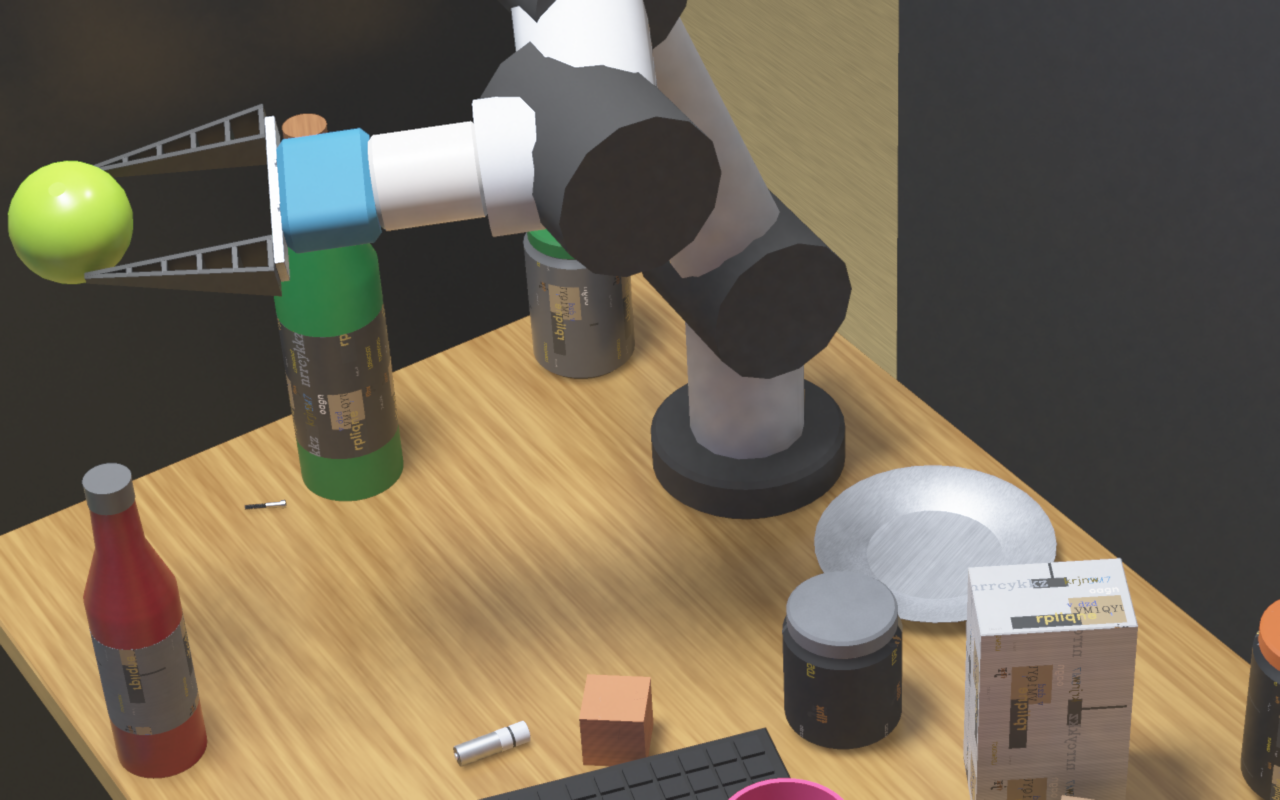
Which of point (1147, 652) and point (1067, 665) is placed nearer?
point (1067, 665)

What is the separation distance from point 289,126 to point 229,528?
0.32m

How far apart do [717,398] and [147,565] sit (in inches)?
17.66

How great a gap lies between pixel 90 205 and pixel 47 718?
946mm

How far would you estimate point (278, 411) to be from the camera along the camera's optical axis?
255.5 cm

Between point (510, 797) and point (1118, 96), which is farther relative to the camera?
point (1118, 96)

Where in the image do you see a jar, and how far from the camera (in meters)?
(576, 312), 2.205 meters

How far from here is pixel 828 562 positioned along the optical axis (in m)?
2.05

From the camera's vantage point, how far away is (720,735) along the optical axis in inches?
76.22

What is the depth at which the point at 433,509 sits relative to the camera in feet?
7.01

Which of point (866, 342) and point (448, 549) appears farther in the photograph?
point (866, 342)

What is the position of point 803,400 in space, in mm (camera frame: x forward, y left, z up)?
(2124, -119, 0)

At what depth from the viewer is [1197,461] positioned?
2271 millimetres

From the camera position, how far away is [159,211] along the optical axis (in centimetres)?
237.7

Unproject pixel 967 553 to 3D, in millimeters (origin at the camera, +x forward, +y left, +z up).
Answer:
(2062, -230, -108)

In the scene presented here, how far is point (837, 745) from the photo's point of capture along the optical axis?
191.0 cm

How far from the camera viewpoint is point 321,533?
212.0cm

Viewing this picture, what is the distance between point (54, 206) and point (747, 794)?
1.775 feet

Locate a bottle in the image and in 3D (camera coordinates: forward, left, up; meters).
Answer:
[139, 636], at (1.854, 0.317, -0.150)
